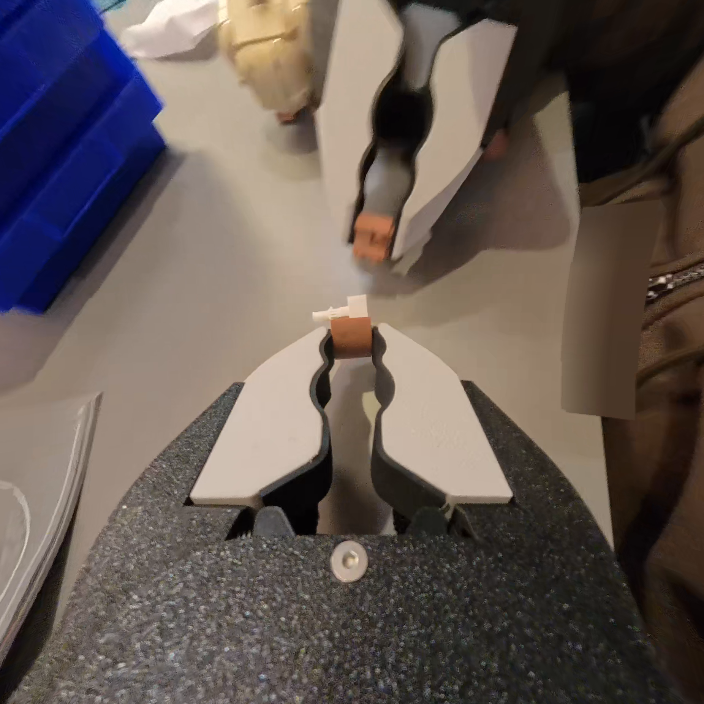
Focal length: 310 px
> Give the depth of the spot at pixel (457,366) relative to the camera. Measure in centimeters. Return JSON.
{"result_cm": 15.2}
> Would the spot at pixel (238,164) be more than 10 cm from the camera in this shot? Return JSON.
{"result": true}
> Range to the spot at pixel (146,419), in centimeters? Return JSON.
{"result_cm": 17.9}
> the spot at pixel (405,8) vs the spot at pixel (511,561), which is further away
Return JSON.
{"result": "spot at pixel (405,8)"}
